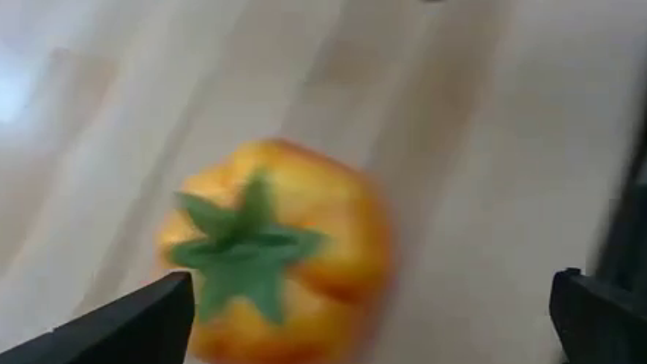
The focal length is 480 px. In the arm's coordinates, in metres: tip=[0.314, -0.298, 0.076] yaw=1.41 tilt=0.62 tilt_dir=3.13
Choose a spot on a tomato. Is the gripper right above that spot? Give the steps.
Tomato: pixel (277, 228)
Going straight down, the gripper lands at: (379, 304)
Offset right in the image ≈ -0.029 m
Offset up in the image ≈ 0.021 m
Image right, in the arm's axes = (cos(yaw), sin(yaw)) = (cos(1.41), sin(1.41)) = (0.160, 0.987)
Image up, in the arm's axes = (-sin(yaw), cos(yaw)) = (-0.987, 0.160)
Move = offset right × image right + offset up × image up = -0.029 × (0.160, 0.987) + 0.021 × (-0.987, 0.160) = (-0.025, -0.025) m
Goal = tip + move = (0.314, -0.298) + (-0.025, -0.025) = (0.289, -0.323) m
Length of the move = √((-0.025)² + (-0.025)²) = 0.035 m
Lined up (within 0.02 m)? 0.035 ≥ 0.02, so no
